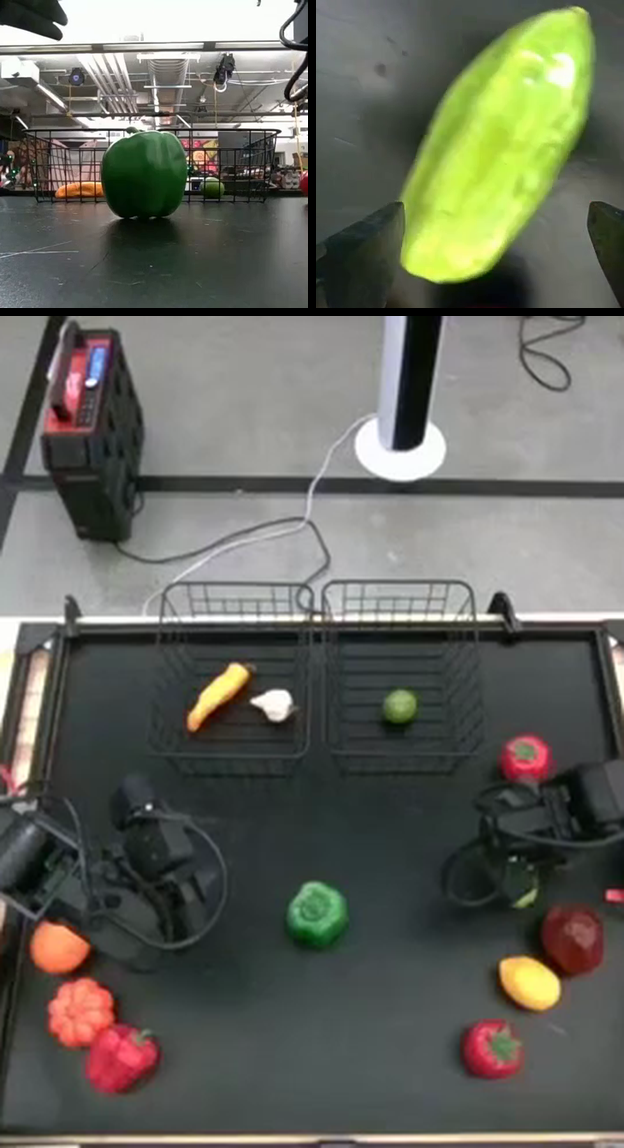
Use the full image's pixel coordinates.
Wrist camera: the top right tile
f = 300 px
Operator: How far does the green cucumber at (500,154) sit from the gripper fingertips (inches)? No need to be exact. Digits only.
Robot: 1
